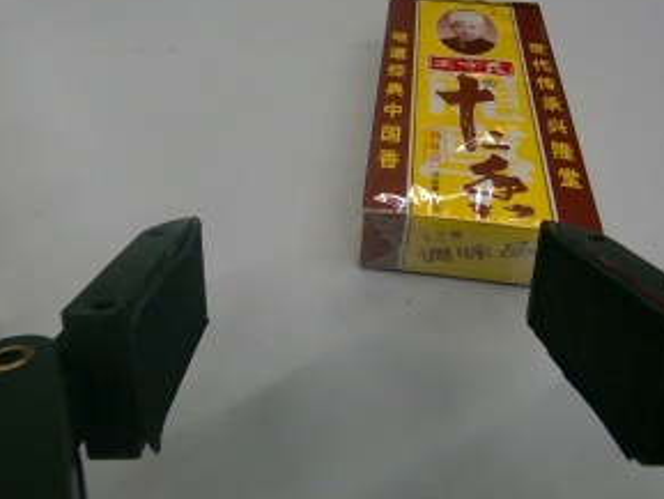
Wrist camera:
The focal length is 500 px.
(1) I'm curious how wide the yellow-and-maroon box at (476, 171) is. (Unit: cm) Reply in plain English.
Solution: From the image, the width of the yellow-and-maroon box at (476, 171) is estimated at 5.7cm.
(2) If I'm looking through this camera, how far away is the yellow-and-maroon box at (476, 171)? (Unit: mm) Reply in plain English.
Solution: Along the camera's viewing axis, the yellow-and-maroon box at (476, 171) is 131mm out.
